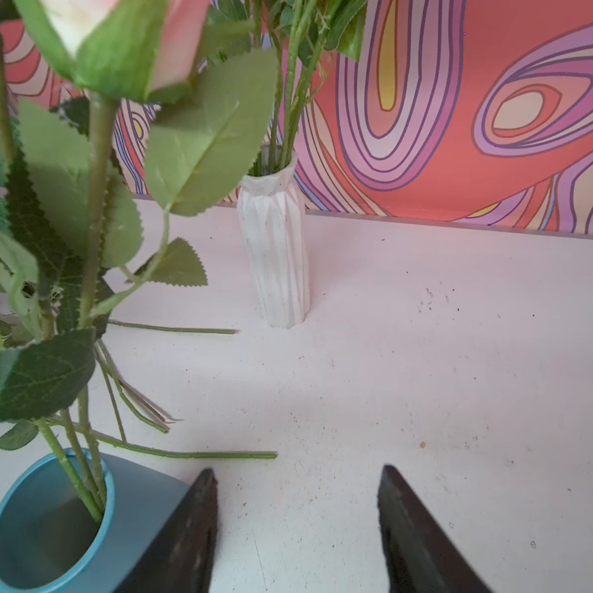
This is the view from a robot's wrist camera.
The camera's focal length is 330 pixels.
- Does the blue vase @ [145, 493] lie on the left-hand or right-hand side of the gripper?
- Left.
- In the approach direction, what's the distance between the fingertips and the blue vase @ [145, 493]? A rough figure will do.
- ~85 mm.
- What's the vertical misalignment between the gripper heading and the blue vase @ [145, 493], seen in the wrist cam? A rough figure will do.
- 129 mm down.
